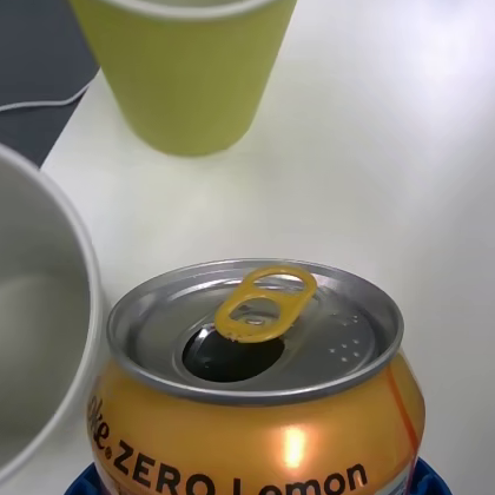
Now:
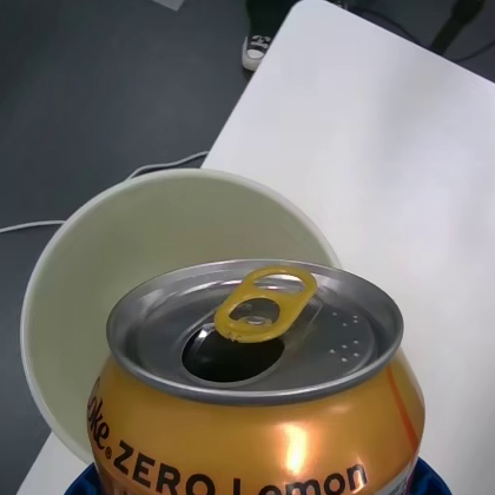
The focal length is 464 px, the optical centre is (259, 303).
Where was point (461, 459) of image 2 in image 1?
[446, 195]
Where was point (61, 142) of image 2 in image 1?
[46, 25]
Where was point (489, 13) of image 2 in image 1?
out of view
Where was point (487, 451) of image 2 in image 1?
[471, 190]
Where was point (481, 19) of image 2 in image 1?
out of view
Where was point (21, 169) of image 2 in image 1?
[7, 52]
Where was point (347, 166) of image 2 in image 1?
out of view
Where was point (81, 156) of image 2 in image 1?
[67, 39]
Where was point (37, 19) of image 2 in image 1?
out of view
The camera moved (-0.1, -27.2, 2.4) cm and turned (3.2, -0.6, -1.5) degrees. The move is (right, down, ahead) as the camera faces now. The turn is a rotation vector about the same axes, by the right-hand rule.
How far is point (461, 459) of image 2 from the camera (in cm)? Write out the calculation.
Match in image 1: (446, 195)
Lens distortion: small
Corrected for the turn = (446, 195) rotated by (-3.2, 0.6, 1.5) degrees = (452, 227)
Disparity in y = 227 − 459 = -232 px
Pixels from centre = 227 − 303 = -76 px
Depth = (focal length × move down − pixels from centre × move ahead) ÷ disparity = (464 × (-27.2) − (-76) × 2.4) ÷ (-232) = (-12620.8 − (-182.4)) ÷ (-232) = -12438.4 ÷ (-232) = 53.6 cm
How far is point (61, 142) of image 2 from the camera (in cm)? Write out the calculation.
Match in image 1: (46, 25)
Lens distortion: small
Corrected for the turn = (46, 25) rotated by (-3.2, 0.6, 1.5) degrees = (65, 55)
Disparity in y = 55 − 142 = -87 px
Pixels from centre = 55 − 303 = -248 px
Depth = (focal length × move down − pixels from centre × move ahead) ÷ disparity = (464 × (-27.2) − (-248) × 2.4) ÷ (-87) = (-12620.8 − (-595.2)) ÷ (-87) = -12025.6 ÷ (-87) = 138.2 cm
